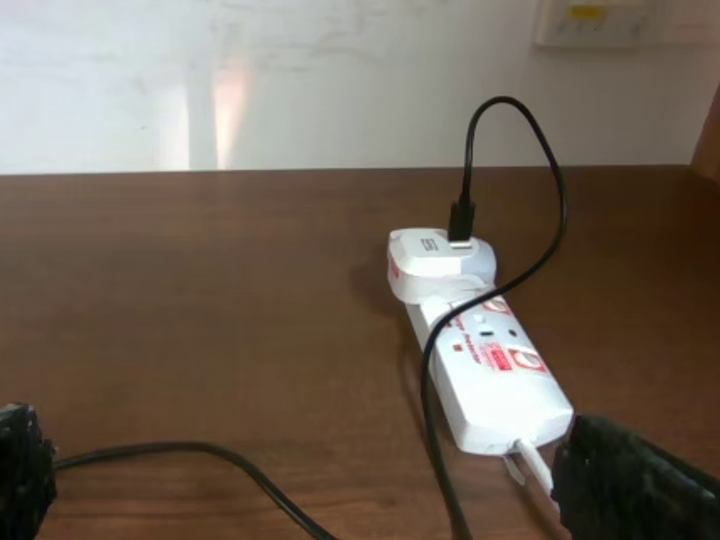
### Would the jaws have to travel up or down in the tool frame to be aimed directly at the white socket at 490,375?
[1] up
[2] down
[2] down

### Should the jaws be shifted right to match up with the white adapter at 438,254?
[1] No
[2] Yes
[2] Yes

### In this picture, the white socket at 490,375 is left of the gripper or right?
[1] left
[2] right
[2] right

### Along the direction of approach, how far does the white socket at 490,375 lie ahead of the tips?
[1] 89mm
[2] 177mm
[2] 177mm

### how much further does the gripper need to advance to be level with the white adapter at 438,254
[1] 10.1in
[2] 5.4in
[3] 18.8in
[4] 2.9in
[1] 10.1in

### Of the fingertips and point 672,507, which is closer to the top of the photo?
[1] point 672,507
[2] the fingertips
[2] the fingertips

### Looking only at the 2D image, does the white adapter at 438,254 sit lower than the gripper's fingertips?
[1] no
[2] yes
[1] no

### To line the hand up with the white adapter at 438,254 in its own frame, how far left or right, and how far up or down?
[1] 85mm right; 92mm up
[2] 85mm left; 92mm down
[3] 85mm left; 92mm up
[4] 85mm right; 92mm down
[4] 85mm right; 92mm down

